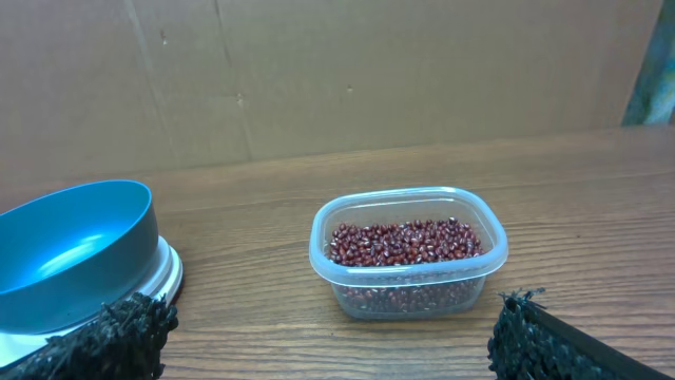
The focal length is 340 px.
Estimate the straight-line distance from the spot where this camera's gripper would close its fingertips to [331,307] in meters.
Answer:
0.235

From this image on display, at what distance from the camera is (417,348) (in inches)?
10.68

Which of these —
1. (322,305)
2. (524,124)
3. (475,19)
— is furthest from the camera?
(524,124)

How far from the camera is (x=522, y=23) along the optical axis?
52.1 cm

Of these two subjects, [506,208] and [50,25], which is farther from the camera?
[50,25]

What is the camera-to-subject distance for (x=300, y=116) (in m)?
0.601

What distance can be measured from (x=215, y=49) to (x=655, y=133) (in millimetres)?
728

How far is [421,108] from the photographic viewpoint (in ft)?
1.931

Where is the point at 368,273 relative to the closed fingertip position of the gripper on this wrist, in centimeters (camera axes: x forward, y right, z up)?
(15.6, 2.5, -2.8)

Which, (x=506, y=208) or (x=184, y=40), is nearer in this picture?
(x=506, y=208)

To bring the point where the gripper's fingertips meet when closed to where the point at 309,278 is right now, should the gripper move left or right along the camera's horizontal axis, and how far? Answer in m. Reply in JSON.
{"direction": "left", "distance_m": 0.026}

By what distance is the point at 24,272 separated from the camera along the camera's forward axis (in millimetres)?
331

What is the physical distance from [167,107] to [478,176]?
529 mm

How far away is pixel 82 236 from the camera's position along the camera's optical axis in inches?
14.62

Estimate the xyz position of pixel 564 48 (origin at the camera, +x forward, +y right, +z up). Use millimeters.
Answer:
(536, 364, 222)

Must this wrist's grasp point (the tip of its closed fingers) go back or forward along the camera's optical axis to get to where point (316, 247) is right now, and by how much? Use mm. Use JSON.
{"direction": "forward", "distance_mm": 186}

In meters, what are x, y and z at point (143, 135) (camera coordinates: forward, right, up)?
(0.625, -0.350, 0.097)

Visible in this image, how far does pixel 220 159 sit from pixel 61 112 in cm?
29.0

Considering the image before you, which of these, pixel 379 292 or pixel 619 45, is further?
pixel 619 45

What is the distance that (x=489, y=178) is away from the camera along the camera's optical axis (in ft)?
1.592

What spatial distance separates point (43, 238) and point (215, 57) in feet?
1.157

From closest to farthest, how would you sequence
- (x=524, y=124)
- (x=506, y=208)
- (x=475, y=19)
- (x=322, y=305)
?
1. (x=322, y=305)
2. (x=506, y=208)
3. (x=475, y=19)
4. (x=524, y=124)

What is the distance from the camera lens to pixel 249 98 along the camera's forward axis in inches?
23.17

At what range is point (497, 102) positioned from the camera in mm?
580

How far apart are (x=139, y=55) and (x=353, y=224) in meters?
0.476

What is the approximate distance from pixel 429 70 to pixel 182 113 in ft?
1.414

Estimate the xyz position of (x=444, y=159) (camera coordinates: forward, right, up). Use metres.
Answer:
(0.555, 0.179, 0.046)
